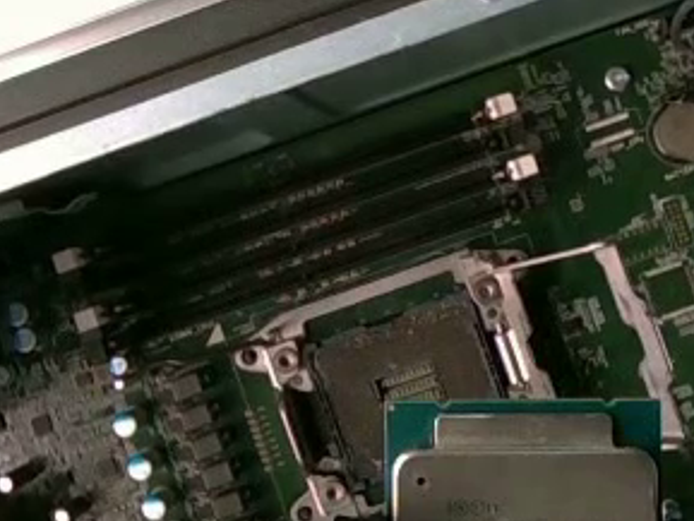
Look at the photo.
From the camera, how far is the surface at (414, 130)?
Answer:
31.3 cm
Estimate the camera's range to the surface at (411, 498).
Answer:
15.4 cm
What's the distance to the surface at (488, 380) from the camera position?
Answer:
31.3 cm
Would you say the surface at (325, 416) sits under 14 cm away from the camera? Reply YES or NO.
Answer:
NO
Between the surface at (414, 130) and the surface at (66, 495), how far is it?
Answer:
17.0 cm
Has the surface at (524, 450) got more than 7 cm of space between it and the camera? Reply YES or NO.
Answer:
YES
